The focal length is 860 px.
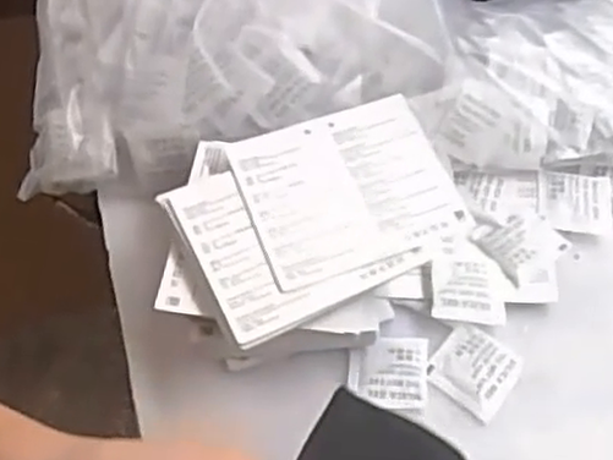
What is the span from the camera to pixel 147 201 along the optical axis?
48.6 cm

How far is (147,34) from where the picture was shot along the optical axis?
483 millimetres

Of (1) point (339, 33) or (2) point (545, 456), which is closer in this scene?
(2) point (545, 456)

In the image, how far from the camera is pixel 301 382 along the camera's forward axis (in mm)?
437

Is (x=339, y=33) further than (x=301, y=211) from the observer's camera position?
Yes

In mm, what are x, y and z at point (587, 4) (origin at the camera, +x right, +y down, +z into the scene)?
(177, -142, 529)

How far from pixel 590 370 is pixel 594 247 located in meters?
0.073

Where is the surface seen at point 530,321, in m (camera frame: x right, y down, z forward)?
(0.119, 0.048, 0.453)

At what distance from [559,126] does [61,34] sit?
0.293 metres

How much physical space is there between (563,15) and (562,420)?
0.248 metres

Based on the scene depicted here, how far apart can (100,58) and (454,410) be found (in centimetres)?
26.9

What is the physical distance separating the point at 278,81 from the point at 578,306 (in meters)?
0.202

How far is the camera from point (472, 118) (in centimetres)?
46.5

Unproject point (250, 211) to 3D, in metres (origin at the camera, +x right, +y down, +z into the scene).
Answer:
(-0.027, -0.010, 0.419)

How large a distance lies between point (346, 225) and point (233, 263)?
0.057m

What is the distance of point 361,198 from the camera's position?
16.73 inches

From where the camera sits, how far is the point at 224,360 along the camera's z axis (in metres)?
0.435

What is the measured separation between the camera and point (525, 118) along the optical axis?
0.472 metres

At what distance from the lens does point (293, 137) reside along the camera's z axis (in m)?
0.445

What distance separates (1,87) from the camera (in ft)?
2.382
